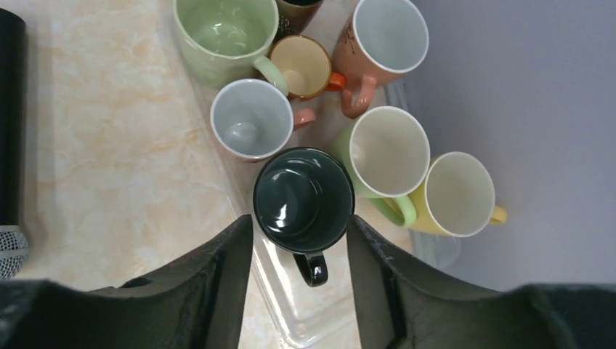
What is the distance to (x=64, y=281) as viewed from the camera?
0.933ft

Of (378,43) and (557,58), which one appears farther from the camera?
(378,43)

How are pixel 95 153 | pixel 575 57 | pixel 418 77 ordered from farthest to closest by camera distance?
pixel 418 77
pixel 95 153
pixel 575 57

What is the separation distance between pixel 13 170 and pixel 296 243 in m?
0.248

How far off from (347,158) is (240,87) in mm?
110

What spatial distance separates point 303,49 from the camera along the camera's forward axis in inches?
12.58

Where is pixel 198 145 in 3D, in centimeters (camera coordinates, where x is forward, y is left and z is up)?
(33.2, 11.6, 3.4)

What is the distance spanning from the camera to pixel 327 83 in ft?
1.047

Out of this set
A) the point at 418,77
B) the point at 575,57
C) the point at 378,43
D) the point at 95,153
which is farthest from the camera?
the point at 418,77

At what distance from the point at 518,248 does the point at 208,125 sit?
34.8 cm

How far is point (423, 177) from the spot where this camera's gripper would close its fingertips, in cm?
17.5

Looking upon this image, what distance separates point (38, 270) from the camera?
0.918ft

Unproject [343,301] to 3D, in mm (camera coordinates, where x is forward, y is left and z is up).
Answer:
(358, -40, -142)

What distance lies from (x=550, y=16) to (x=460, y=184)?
162 mm

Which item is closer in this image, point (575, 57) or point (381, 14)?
point (575, 57)

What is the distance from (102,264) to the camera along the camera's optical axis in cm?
29.5

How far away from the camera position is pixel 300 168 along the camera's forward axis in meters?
0.330

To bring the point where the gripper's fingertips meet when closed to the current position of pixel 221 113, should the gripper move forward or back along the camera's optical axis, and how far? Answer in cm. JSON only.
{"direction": "forward", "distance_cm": 12.0}

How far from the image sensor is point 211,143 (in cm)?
33.6

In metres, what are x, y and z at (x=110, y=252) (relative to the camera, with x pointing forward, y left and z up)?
(0.298, 0.190, -0.073)

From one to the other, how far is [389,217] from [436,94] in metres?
0.177

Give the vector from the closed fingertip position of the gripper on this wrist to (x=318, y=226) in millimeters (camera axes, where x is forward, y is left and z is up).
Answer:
(171, -14, -30)

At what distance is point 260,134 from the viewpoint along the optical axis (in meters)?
0.329

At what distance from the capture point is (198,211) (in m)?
0.325

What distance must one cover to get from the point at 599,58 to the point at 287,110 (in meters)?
0.240

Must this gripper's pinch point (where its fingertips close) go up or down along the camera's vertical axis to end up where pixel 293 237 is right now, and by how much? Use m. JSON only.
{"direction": "down", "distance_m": 0.040}
